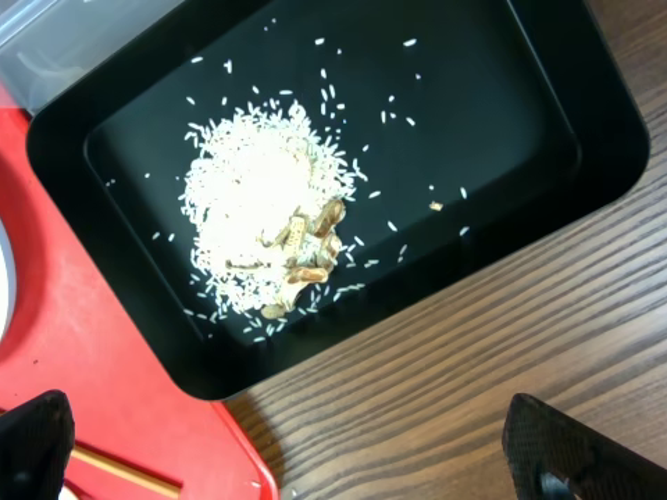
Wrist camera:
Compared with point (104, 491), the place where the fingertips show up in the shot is higher.
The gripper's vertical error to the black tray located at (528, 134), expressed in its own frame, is 0.027 m up.
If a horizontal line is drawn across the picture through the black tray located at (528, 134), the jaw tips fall below it.
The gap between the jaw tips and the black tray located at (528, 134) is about 0.221 m.
